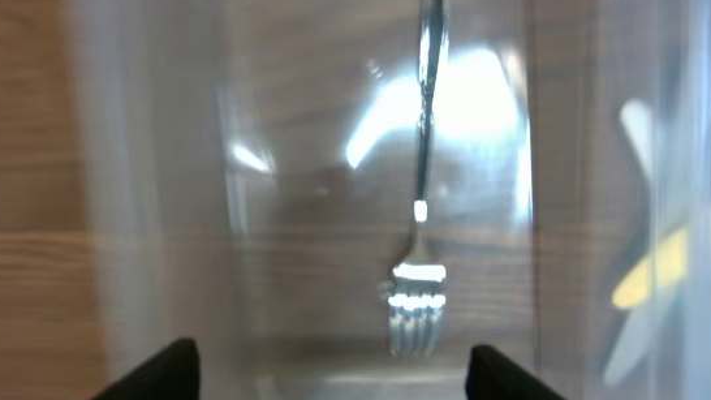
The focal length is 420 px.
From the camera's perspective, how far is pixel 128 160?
0.759 feet

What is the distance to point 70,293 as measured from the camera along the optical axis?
0.782ft

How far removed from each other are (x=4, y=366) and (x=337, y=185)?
23.2cm

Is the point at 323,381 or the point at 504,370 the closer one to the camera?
the point at 504,370

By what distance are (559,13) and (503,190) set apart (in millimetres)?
93

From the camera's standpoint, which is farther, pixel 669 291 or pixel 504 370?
pixel 669 291

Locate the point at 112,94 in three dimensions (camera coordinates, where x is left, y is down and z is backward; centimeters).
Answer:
(13.5, -5.9, -22.9)

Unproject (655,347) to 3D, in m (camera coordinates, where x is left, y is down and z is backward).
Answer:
(-0.161, 0.079, -0.231)

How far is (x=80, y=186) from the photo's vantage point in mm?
233

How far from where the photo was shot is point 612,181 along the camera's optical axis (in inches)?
8.89

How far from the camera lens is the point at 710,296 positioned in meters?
0.227

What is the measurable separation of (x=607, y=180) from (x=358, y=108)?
0.444ft

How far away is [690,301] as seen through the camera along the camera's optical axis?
0.745 feet

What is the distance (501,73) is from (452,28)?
0.035 metres

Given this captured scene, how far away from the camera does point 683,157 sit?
223 millimetres

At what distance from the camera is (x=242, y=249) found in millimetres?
234

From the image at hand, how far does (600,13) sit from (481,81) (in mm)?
66

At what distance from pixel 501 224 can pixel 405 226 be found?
0.168ft

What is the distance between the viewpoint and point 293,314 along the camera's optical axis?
23.6 centimetres

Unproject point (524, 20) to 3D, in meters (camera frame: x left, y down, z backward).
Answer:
(-0.086, -0.092, -0.220)
